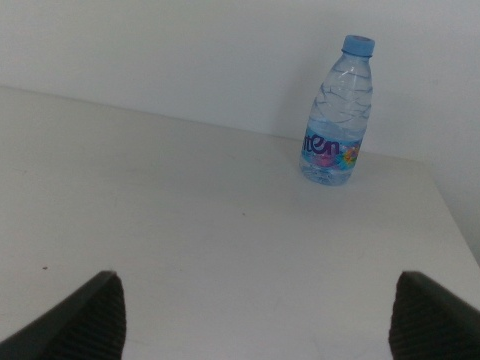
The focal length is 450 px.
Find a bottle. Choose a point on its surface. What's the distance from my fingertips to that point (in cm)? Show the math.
Where the fingertips would meet: pixel (262, 300), depth ≈ 11.9 cm
Bottle: pixel (339, 115), depth ≈ 50.0 cm
Forward = object depth - fingertip depth = 50.0 - 11.9 = 38.1 cm
Right of the fingertips ≈ 10.6 cm
Down from the fingertips ≈ -10.3 cm
Distance = √(forward² + right² + down²) = √(38.1² + 10.6² + (-10.3)²) = 40.9 cm
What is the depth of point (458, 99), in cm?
59.7
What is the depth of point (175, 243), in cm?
40.5
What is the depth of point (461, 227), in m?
0.681
